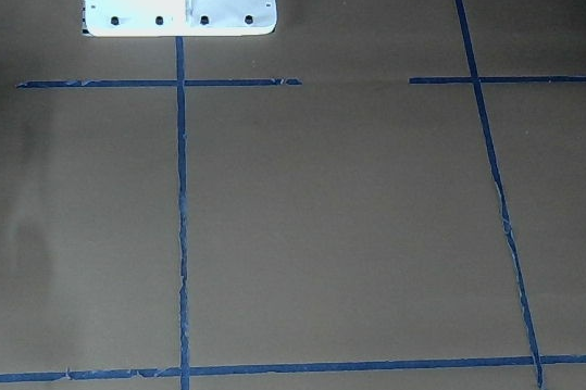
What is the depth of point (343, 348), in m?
0.852
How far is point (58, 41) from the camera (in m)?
1.016
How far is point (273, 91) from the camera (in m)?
0.999
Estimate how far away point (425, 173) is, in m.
0.958
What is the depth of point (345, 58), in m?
1.025
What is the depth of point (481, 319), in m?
0.876
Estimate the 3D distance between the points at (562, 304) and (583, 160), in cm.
21.3
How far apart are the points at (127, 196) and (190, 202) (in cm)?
7.8
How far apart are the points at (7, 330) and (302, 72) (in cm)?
51.4
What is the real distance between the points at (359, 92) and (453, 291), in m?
0.306
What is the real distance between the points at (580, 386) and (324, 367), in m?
0.290
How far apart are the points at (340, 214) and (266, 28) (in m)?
0.298
